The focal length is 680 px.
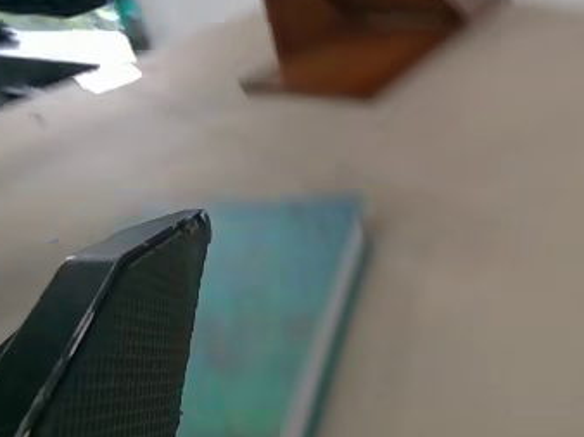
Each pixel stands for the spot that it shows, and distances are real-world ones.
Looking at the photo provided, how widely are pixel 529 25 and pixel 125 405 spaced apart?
0.692m

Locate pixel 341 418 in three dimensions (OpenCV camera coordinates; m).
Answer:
(0.022, 0.087, 0.303)

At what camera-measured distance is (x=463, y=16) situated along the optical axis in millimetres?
670

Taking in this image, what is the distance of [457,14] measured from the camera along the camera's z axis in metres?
0.665

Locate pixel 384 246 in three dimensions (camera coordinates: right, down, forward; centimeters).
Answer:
(5.6, 1.6, 40.5)

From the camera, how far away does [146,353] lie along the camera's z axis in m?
0.082

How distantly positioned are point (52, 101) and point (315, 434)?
0.632 meters

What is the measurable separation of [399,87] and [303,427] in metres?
0.384

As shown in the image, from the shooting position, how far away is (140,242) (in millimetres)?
86

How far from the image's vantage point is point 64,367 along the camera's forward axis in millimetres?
66

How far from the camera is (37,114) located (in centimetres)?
78.8

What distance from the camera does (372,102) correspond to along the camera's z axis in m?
0.585

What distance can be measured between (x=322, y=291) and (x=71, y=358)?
27.6 centimetres

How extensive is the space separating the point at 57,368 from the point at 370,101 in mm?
540

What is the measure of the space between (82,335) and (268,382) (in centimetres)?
24.1

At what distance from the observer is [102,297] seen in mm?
73

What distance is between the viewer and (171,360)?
90 mm

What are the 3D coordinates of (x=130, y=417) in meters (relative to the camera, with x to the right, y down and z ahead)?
(-0.017, 0.021, 0.077)
